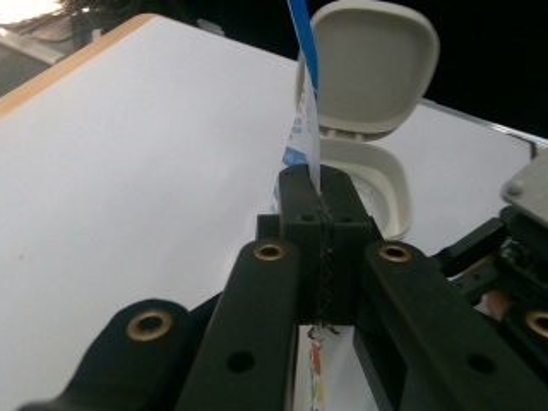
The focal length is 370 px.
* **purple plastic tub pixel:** purple plastic tub not visible
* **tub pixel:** <377, 184>
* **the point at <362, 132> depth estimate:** 242 mm
